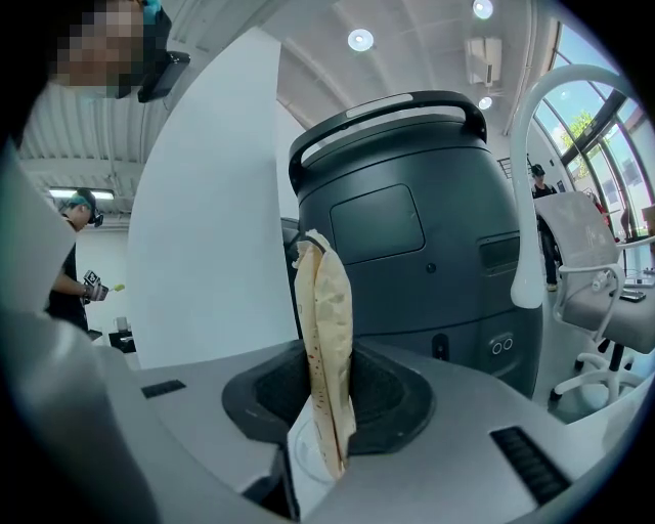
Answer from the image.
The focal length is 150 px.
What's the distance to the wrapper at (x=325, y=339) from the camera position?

3.1 inches

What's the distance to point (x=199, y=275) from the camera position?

6.5 inches

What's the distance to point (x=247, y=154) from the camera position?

9.9 inches

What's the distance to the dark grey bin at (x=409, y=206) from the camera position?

9.4 inches

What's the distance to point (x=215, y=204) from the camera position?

7.7 inches

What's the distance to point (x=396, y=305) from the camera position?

9.5 inches

